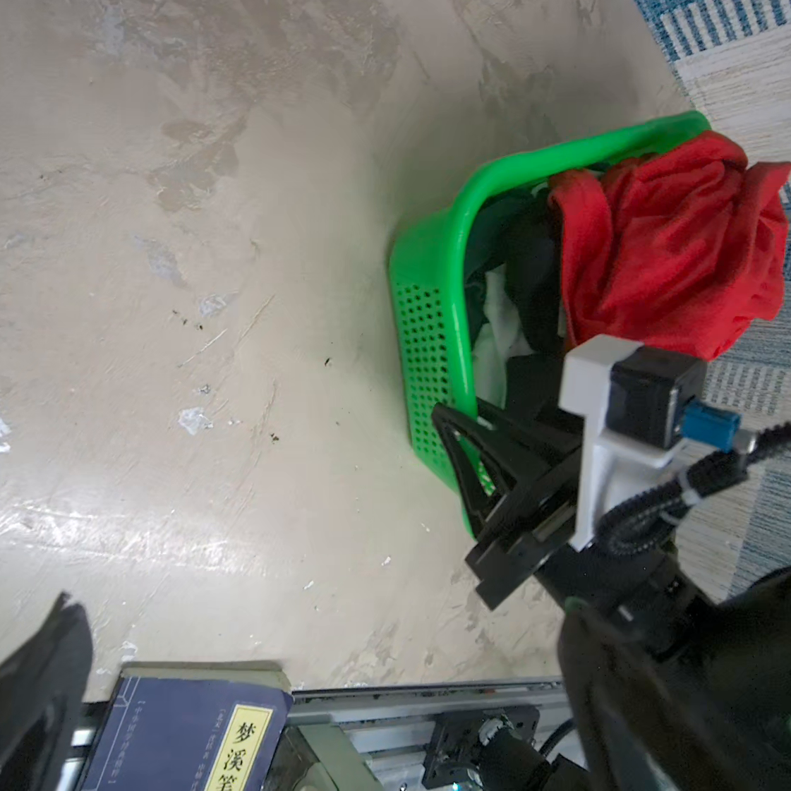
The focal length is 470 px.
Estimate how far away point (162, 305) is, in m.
0.285
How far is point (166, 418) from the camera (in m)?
0.296
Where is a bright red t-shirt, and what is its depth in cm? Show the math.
Pixel: (672, 252)
Edges: (561, 236), (785, 251)
Span in pixels = √((785 - 561)² + (251 - 236)²) = 225 px
Physical span ≈ 16.5 cm
Distance = focal length · physical span / span in pixels = 470 · 16.5 / 225 = 34.5 cm
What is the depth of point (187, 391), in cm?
30.1
